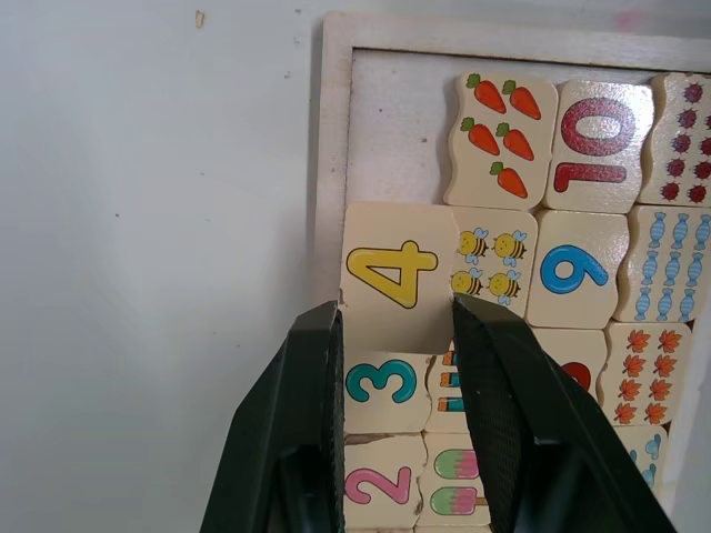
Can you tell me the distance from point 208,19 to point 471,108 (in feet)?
0.242

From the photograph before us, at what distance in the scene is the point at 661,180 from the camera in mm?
125

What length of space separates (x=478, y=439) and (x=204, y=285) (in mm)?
86

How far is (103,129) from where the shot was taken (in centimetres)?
11.8

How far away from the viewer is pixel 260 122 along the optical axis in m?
0.120

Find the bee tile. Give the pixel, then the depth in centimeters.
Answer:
(491, 257), 12.7 centimeters

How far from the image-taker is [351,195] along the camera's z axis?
124 mm

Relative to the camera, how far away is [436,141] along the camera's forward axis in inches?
4.79

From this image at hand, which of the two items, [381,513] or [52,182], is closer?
[52,182]

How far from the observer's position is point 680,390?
14.0 centimetres

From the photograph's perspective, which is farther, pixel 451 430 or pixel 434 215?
pixel 451 430

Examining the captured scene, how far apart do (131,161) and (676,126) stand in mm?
153

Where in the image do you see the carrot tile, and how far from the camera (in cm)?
(500, 123), 11.9 cm

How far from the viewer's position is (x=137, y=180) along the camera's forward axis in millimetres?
122

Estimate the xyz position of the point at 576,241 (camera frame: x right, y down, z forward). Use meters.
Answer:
(0.064, -0.007, 0.127)

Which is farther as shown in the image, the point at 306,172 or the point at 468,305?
the point at 306,172

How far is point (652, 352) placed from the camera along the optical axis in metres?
0.136

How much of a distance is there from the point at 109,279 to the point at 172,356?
0.029 meters

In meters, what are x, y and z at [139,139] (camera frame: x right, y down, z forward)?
(-0.060, -0.035, 0.119)
